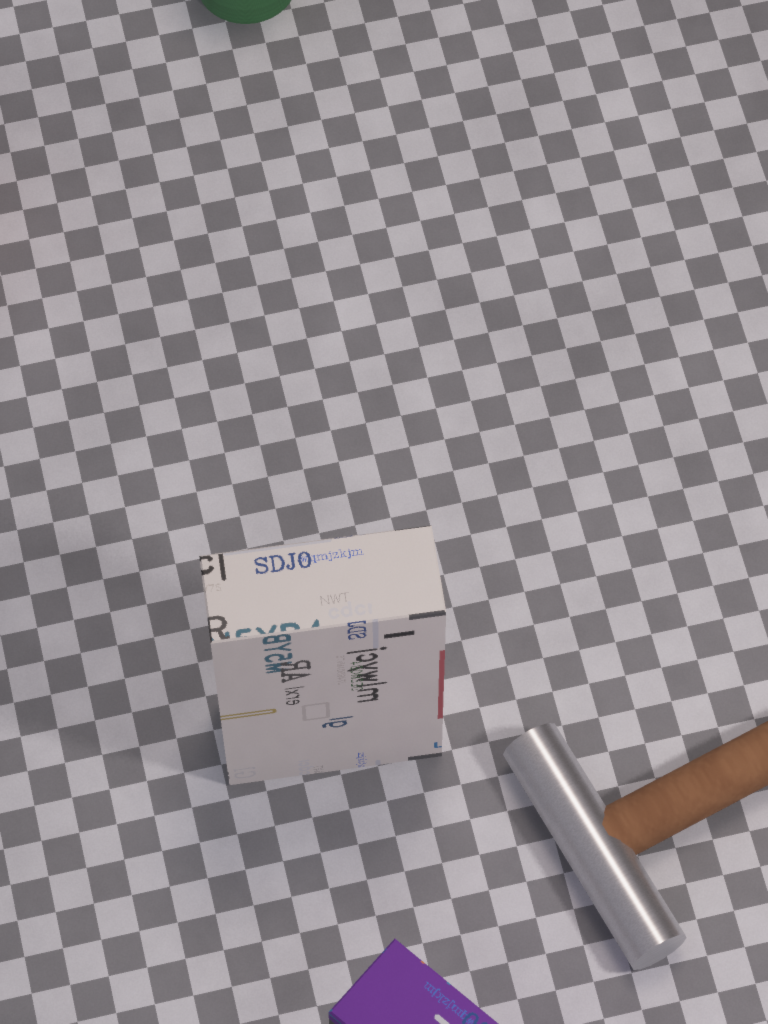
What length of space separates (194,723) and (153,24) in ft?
1.226

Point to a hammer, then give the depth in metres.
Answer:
(631, 825), 1.363 metres

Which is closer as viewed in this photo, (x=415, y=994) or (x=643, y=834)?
(x=415, y=994)

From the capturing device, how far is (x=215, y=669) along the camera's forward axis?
1.283 m

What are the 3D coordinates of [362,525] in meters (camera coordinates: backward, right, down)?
(-1.455, -0.010, 0.006)

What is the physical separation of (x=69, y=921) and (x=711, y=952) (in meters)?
0.276

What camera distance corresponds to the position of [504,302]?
59.28 inches

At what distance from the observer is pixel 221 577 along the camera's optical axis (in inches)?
50.07

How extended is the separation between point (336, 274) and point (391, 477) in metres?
0.111

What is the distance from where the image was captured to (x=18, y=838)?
4.556 feet

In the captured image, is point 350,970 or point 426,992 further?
point 350,970

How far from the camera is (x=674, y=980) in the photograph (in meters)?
1.359

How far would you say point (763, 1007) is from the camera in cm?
135.4

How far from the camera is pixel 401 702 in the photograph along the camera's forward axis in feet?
4.403

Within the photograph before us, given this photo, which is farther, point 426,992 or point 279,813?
point 279,813

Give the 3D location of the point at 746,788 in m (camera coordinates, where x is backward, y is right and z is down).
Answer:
(-1.377, 0.157, 0.119)

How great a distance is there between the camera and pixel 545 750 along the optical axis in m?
1.377

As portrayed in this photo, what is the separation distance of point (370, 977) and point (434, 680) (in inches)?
7.10
